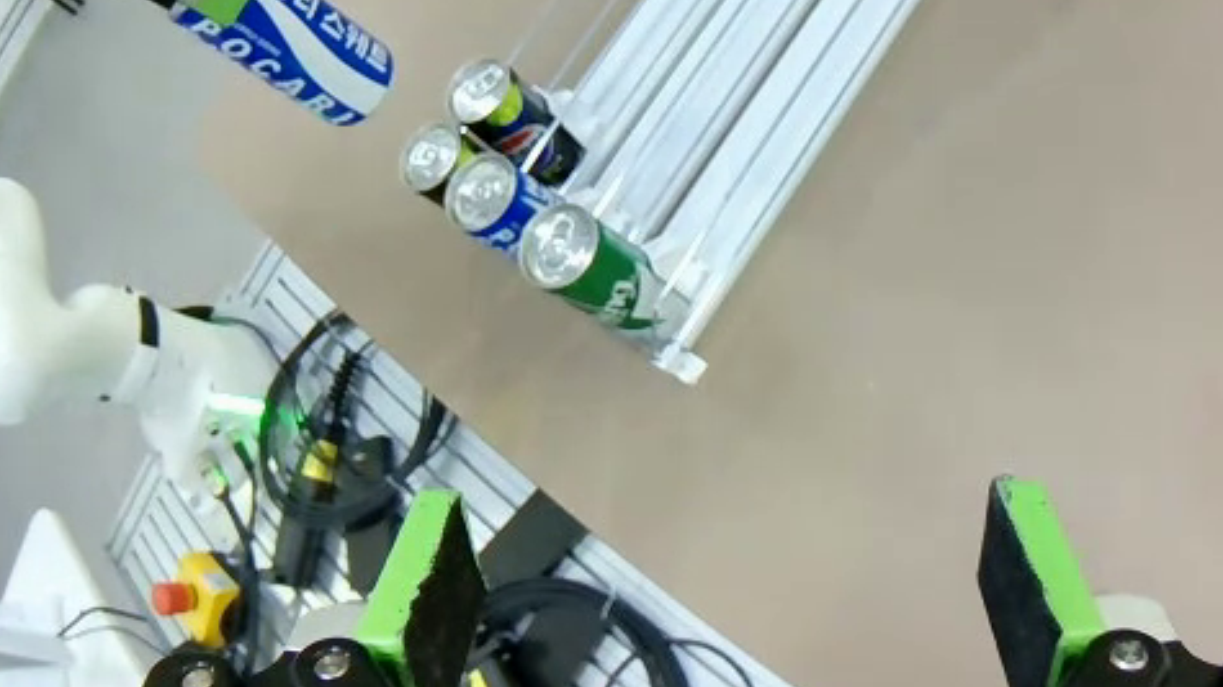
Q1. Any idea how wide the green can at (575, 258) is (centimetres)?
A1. Just about 4.5 centimetres.

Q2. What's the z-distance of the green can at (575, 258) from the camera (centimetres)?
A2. Close to 51.1 centimetres.

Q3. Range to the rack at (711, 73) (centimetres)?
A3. Roughly 69.6 centimetres from the viewpoint.

